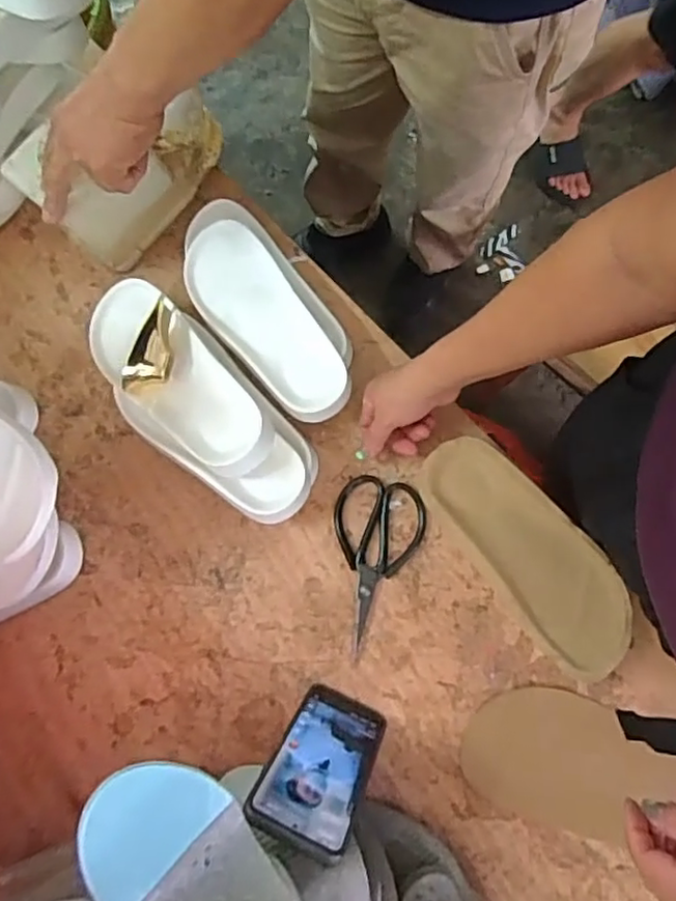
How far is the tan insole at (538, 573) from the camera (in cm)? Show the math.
Endpoints: (444, 441), (615, 669)
True size ≈ 27.5 cm
Size in the image = √((615 − 444)² + (669 − 441)²) = 285 px
Focal length ≈ 650 px
Depth = focal length × true size / size in the image = 650 × 27.5 / 285 = 62.7 cm
